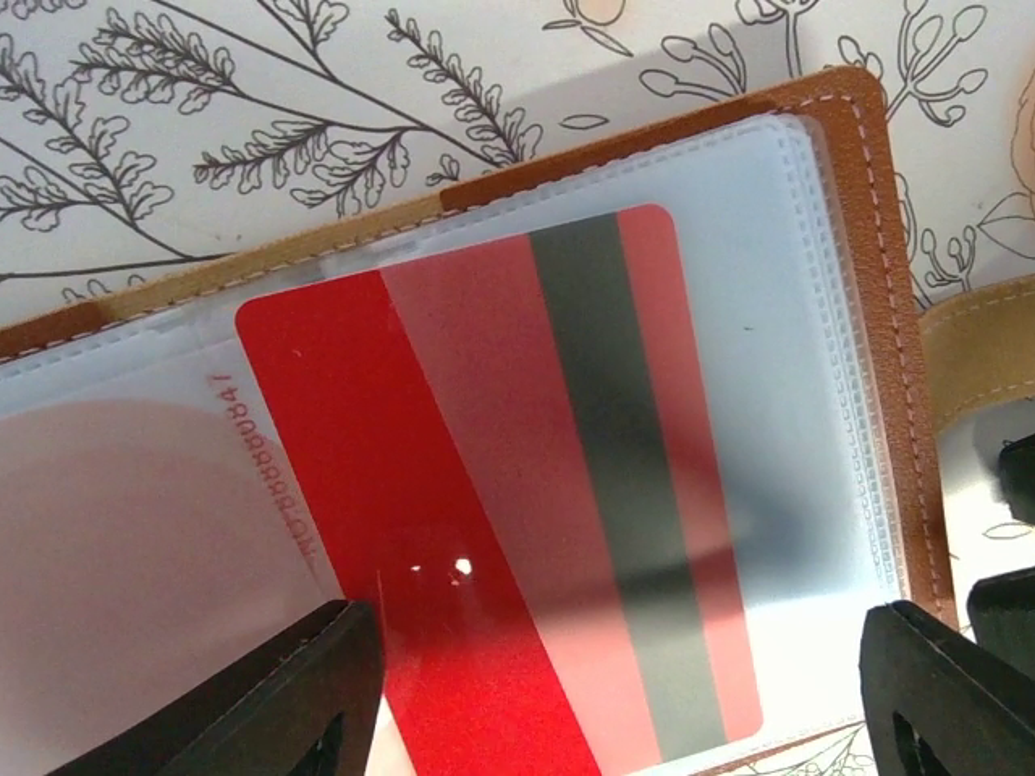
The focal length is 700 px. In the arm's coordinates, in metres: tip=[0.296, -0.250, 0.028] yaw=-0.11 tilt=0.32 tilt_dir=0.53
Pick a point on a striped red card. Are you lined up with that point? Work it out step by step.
Striped red card: pixel (481, 372)
Going straight down, the gripper lands at: (614, 615)
Gap right in the picture ≈ -0.017 m
Gap up in the picture ≈ 0.037 m
Picture right, in the arm's axes = (cos(yaw), sin(yaw)) = (cos(-0.11), sin(-0.11)) = (0.994, -0.110)
Picture up, in the arm's axes = (-sin(yaw), cos(yaw)) = (0.110, 0.994)
Move = gap right × picture right + gap up × picture up = -0.017 × (0.994, -0.110) + 0.037 × (0.110, 0.994) = (-0.013, 0.039) m
New position = tip + move = (0.296, -0.250) + (-0.013, 0.039) = (0.283, -0.211) m
Length of the move = √((-0.013)² + 0.039²) = 0.041 m
Lined up (within 0.02 m)? 0.041 ≥ 0.02, so no
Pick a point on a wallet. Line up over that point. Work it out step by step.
Wallet: pixel (539, 413)
Going straight down, the gripper lands at: (614, 615)
Gap right in the picture ≈ -0.009 m
Gap up in the picture ≈ 0.031 m
Picture right, in the arm's axes = (cos(yaw), sin(yaw)) = (cos(-0.11), sin(-0.11)) = (0.994, -0.110)
Picture up, in the arm's axes = (-sin(yaw), cos(yaw)) = (0.110, 0.994)
Move = gap right × picture right + gap up × picture up = -0.009 × (0.994, -0.110) + 0.031 × (0.110, 0.994) = (-0.006, 0.032) m
New position = tip + move = (0.296, -0.250) + (-0.006, 0.032) = (0.290, -0.218) m
Length of the move = √((-0.006)² + 0.032²) = 0.033 m
Lined up already (within 0.02 m)? 0.033 ≥ 0.02, so no
